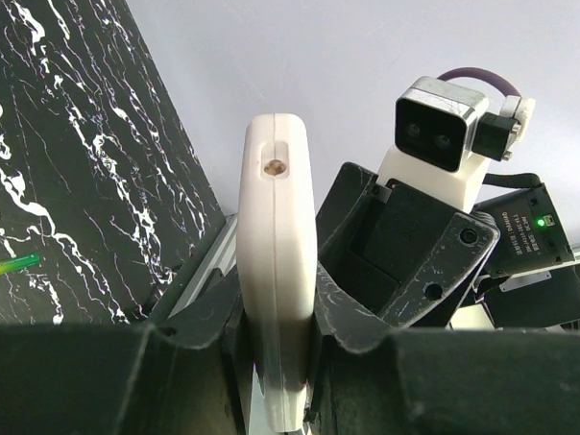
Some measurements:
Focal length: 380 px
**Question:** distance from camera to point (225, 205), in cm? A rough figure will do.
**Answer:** It's about 82 cm away.

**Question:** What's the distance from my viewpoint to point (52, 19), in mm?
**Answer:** 435 mm.

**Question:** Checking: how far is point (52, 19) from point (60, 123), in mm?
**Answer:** About 139 mm, straight-line.

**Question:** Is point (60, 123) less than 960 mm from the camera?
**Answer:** Yes

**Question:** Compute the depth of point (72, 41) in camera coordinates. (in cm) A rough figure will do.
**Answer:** Estimated at 46 cm.

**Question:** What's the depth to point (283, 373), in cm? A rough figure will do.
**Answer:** Roughly 10 cm from the viewpoint.

